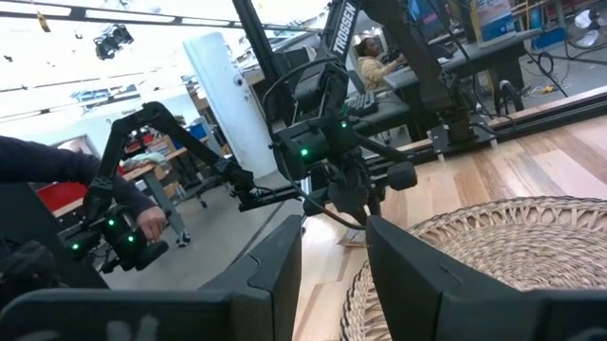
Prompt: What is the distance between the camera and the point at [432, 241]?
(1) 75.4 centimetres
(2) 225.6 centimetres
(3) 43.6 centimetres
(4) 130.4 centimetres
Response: 3

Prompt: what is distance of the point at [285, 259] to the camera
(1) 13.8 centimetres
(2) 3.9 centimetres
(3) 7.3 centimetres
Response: 3

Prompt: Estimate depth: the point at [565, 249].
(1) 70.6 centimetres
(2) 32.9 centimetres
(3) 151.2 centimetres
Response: 2

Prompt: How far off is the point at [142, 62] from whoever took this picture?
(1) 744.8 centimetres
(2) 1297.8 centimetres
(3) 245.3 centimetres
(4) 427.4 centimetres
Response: 4

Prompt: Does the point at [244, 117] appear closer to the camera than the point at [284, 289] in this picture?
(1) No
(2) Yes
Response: 1

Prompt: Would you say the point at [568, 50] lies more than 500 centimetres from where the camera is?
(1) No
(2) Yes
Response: 1

